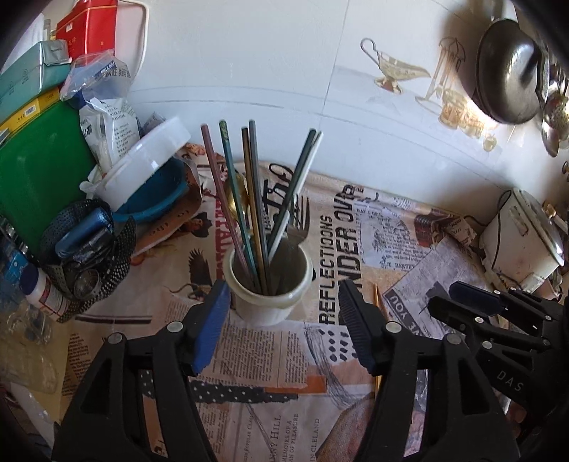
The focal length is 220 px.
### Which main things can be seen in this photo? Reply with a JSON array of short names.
["white utensil holder", "chopsticks", "fork", "patterned table covering", "black mesh basket", "dark hanging pan", "red box", "green box", "blue bowl", "black gripper"]

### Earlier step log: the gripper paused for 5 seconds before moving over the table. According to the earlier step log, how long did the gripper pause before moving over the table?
It paused for 5 seconds.

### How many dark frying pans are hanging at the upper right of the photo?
There is one dark pan hanging there.

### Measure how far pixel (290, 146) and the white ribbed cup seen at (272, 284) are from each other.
0.257m

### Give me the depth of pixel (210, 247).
0.328m

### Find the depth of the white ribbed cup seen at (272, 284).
0.251m

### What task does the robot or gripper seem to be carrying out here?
It seems to be moving chopsticks between the table and the white utensil holder.

